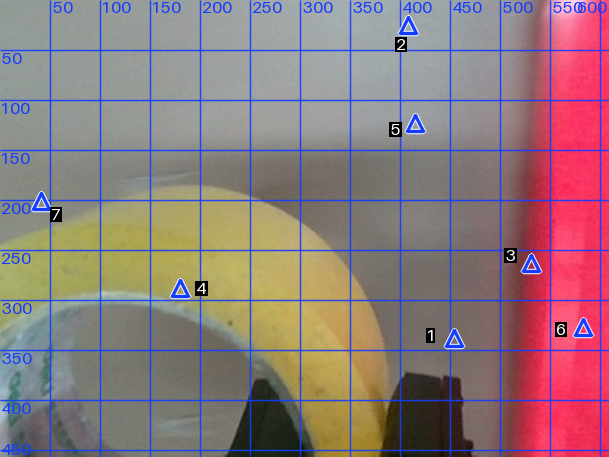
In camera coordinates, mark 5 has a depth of 11.7 inches.
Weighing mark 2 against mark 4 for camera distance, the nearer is mark 4.
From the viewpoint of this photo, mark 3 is 11.2 inches away.
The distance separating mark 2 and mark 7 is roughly 7.7 inches.
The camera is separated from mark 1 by 12.6 inches.
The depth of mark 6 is 12.3 inches.
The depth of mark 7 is 12.7 inches.
